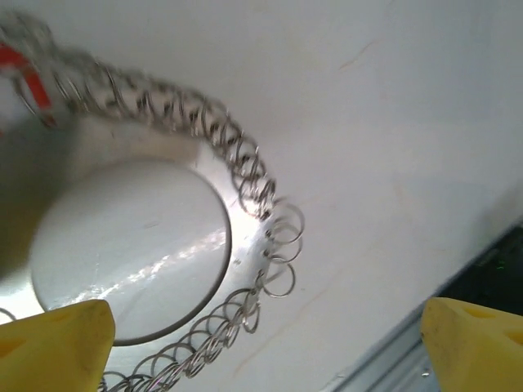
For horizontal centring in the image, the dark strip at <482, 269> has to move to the left.
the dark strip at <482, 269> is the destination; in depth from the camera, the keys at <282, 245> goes farther
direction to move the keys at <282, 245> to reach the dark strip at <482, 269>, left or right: right
